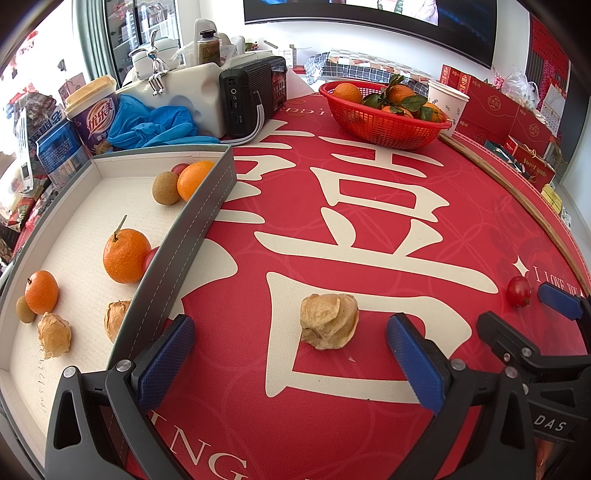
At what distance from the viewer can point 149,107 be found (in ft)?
0.665

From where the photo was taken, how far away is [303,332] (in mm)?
100

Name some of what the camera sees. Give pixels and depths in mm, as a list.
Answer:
- tray (192, 229): 132 mm

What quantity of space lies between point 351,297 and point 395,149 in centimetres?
21.1

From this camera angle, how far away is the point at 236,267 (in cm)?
13.8

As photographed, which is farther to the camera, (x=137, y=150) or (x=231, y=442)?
(x=137, y=150)

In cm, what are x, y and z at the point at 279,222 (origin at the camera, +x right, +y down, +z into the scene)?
(-0.7, -2.1, 15.9)

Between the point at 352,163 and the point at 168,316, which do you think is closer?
the point at 168,316

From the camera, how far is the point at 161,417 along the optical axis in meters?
0.083

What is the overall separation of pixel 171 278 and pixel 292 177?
129 millimetres

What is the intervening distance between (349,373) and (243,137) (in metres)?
0.247

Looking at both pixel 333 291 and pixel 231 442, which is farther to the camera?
pixel 333 291

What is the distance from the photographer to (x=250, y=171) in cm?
19.9

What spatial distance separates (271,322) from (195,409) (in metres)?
0.064

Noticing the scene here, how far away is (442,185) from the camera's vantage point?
0.617 feet

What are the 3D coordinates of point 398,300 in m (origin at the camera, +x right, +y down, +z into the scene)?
(0.064, 0.028, 0.121)

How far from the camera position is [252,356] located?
0.348ft

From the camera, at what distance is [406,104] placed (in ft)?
0.610
